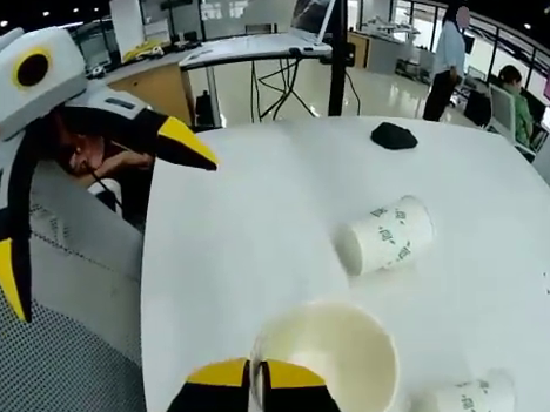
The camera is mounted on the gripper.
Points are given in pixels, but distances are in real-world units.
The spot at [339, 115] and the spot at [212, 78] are 1322 millimetres apart.
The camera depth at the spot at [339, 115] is 609 millimetres.
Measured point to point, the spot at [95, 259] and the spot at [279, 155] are 299 millimetres apart.
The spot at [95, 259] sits 202 millimetres from the camera.
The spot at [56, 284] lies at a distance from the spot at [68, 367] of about 74 millimetres.
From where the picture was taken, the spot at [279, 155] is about 391 millimetres away.
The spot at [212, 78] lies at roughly 1566 millimetres from the camera.
